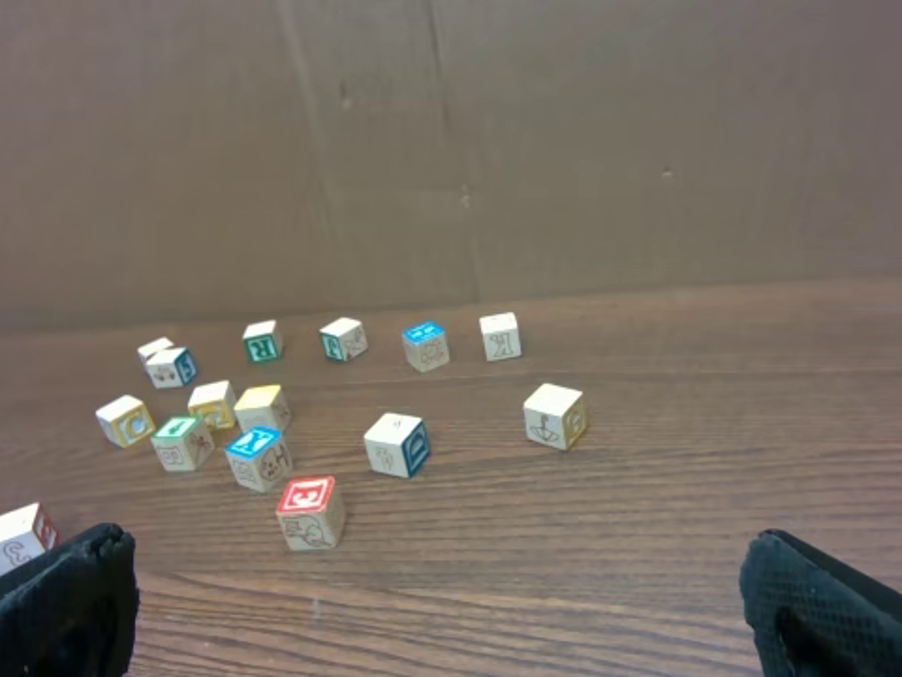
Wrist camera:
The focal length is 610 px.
Imagine looking back at the camera from the far side of the scene. Would the pale cream cube at x=498, y=326 be on your left or right compared to the teal-faced cube at x=260, y=457? left
For a grab at the centre of this view, which way should the robot correct to get the teal-faced cube at x=260, y=457, left or right? left
